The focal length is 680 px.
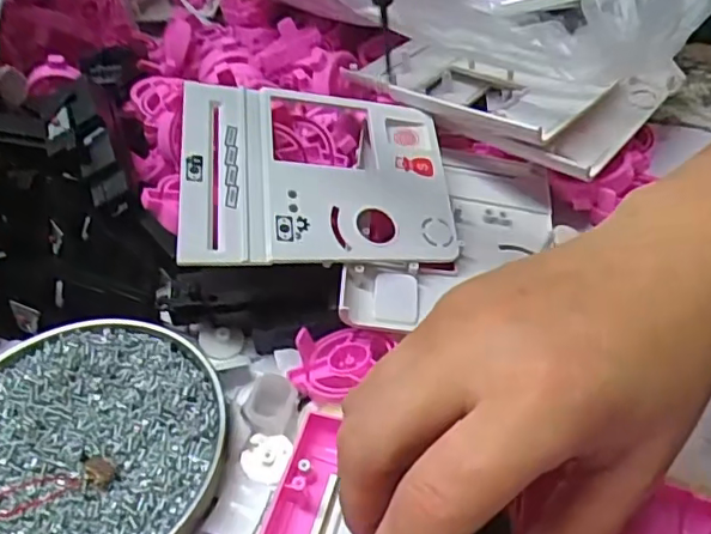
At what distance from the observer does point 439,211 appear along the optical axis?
1.191 ft

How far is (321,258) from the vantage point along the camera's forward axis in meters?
0.33

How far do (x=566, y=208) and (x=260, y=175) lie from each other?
18.6 centimetres

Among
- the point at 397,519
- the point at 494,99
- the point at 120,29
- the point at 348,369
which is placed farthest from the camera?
the point at 120,29

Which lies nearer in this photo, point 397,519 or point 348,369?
point 397,519

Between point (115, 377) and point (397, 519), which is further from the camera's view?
point (115, 377)

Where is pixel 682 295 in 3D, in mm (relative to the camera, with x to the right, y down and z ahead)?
(93, 8, 193)

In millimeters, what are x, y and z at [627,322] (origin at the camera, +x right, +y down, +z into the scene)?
(74, 15, 184)

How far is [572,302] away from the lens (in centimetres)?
19.1

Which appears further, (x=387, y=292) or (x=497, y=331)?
(x=387, y=292)

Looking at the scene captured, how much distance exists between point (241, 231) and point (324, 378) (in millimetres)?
80

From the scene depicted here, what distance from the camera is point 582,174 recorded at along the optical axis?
36.5cm

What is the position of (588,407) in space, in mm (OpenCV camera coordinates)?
(58, 35, 169)

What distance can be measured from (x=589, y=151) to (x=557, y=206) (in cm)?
3.8

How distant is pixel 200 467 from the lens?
11.83 inches

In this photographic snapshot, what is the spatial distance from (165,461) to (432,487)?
178mm

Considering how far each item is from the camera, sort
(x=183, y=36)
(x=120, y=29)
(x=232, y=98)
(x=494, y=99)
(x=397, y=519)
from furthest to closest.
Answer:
(x=120, y=29)
(x=183, y=36)
(x=494, y=99)
(x=232, y=98)
(x=397, y=519)

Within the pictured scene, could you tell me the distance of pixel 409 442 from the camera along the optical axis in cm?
18.3

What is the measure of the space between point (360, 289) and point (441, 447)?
173 mm

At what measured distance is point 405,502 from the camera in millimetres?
167

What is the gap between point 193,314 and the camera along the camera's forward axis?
34.4cm

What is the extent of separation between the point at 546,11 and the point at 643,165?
124mm

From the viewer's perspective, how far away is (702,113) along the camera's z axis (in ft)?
1.54
